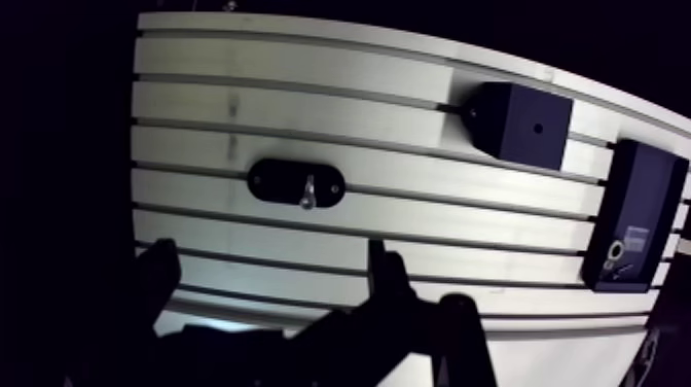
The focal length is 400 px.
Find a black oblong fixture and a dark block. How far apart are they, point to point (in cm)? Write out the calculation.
Black oblong fixture: at (289, 181), depth ~ 40.8 cm
Dark block: at (516, 117), depth ~ 33.5 cm
Difference in the image plane ~ 22.4 cm
Depth difference = 40.8 - 33.5 = 7.3 cm
Total distance = sqrt(difference in the image plane**2 + depth difference**2) = sqrt(22.4**2 + 7.3**2) = 23.6 cm
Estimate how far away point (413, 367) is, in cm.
49.3
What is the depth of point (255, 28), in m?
0.371
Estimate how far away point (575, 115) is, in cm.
40.4
